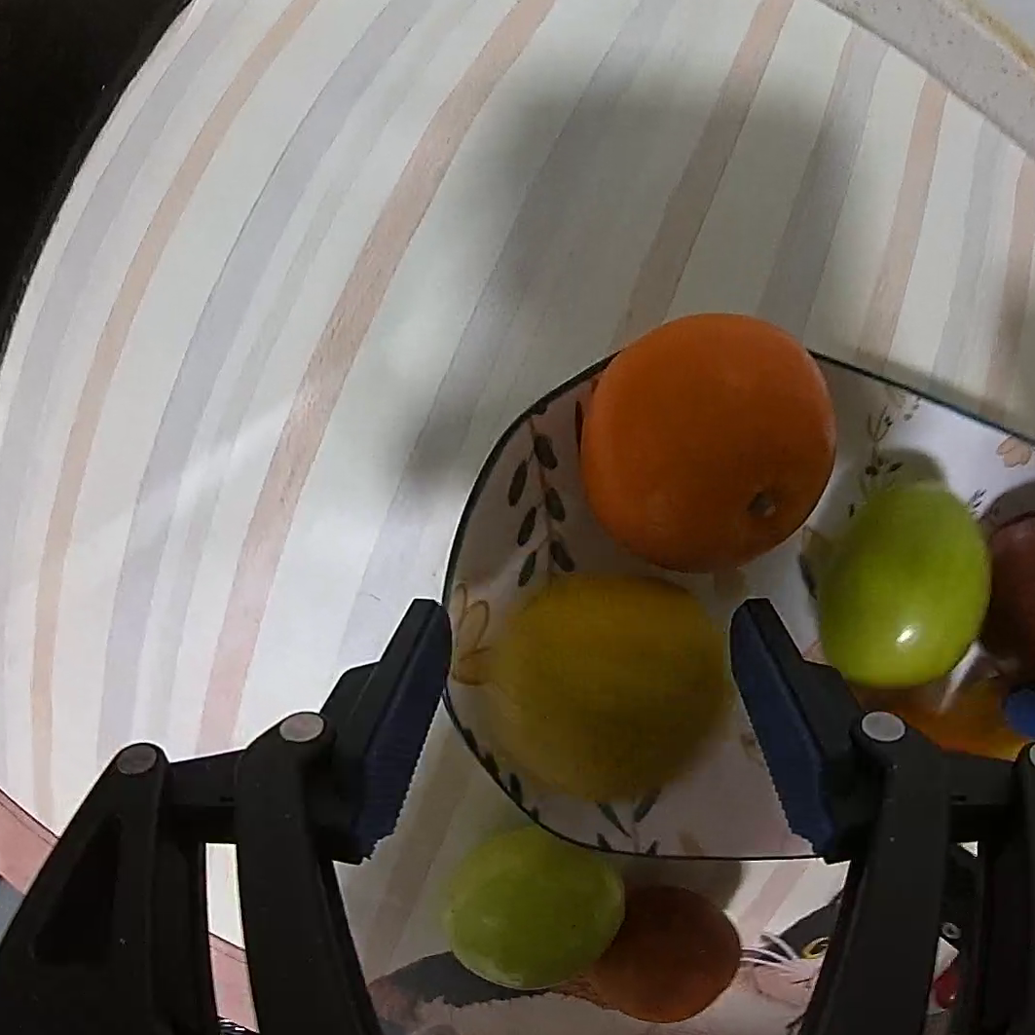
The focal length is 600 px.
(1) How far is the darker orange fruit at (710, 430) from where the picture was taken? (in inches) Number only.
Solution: 4.6
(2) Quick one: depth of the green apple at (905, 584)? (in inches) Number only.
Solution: 5.3
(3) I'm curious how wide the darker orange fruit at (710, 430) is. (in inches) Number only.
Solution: 2.2
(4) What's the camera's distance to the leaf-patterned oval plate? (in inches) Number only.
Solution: 6.2
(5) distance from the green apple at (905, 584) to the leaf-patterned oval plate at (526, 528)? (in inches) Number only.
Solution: 4.0
